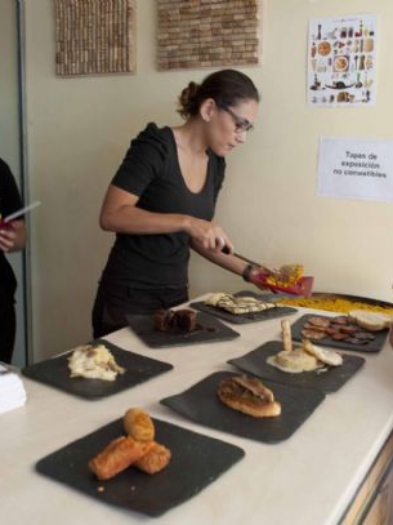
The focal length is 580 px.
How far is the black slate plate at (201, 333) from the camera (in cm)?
164.9
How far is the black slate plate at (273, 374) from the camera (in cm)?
140.3
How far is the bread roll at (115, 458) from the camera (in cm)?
93.3
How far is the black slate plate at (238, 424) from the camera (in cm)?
117.3
